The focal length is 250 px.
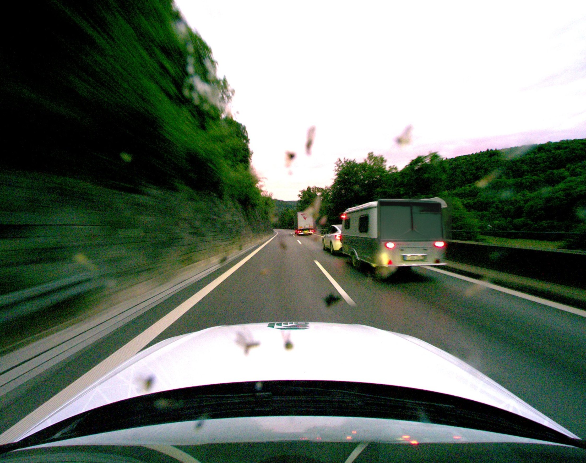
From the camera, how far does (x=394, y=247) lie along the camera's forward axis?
6043 millimetres

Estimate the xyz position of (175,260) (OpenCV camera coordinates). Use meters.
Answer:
(-3.81, 0.92, 8.10)

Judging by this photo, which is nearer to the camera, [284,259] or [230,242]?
[284,259]

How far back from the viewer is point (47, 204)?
455 centimetres

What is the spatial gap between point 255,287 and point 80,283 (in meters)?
3.58

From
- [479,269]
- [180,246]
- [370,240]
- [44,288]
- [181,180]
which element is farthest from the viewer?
[181,180]

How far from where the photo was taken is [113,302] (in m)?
4.99

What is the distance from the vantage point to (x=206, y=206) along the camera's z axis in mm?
13429

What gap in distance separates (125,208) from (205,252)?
503cm

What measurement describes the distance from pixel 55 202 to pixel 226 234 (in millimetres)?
11172

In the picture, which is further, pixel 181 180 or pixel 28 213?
pixel 181 180

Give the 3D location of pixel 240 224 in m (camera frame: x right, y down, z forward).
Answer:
(-4.53, -0.64, 21.81)

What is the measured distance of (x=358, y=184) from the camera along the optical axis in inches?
2536

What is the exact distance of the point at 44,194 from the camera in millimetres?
4580

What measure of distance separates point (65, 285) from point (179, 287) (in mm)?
3039

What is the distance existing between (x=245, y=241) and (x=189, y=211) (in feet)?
36.3

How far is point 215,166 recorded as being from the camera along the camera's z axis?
43.1 feet

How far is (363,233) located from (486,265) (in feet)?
12.1

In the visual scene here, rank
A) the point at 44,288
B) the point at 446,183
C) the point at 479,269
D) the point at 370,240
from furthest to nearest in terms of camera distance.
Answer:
1. the point at 446,183
2. the point at 479,269
3. the point at 370,240
4. the point at 44,288

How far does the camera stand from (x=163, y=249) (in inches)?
298

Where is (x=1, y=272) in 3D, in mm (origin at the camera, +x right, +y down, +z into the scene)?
(-4804, 676, 4052)

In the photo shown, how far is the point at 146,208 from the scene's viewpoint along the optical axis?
739 cm
